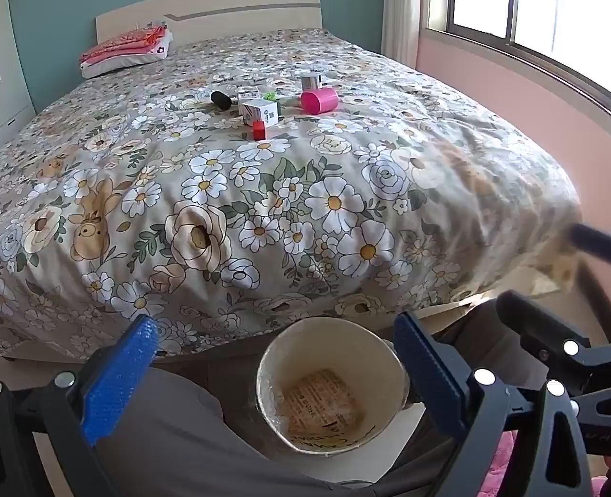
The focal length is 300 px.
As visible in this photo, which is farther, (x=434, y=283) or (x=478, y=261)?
(x=434, y=283)

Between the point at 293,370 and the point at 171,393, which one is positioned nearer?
the point at 171,393

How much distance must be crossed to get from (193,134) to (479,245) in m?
0.551

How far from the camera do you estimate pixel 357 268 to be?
393 millimetres

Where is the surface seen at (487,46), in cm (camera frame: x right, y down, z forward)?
(105.8, -108.6, 111.0)

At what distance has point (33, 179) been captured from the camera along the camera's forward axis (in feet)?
1.408

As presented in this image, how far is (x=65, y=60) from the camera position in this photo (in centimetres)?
145.6

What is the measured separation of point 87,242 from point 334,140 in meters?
0.404

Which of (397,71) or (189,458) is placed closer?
(189,458)

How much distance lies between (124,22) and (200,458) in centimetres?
259.1

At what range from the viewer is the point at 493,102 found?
1.227 m

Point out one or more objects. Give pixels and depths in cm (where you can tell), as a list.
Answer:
- cream paper bucket (329, 389): 68.9 cm
- black cylinder (220, 101): 59.1 cm
- bed (226, 214): 35.8 cm
- window (562, 2)
- red block (258, 130): 46.4 cm
- pink cylinder (318, 101): 53.3 cm

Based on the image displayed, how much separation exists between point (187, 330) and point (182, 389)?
0.404 feet

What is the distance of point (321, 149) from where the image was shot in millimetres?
422

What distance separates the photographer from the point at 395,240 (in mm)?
390

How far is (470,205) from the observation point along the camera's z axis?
1.313 ft

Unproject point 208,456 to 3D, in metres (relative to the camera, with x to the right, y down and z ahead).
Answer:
(-0.093, 0.217, 0.236)

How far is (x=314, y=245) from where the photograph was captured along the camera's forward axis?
0.376 metres
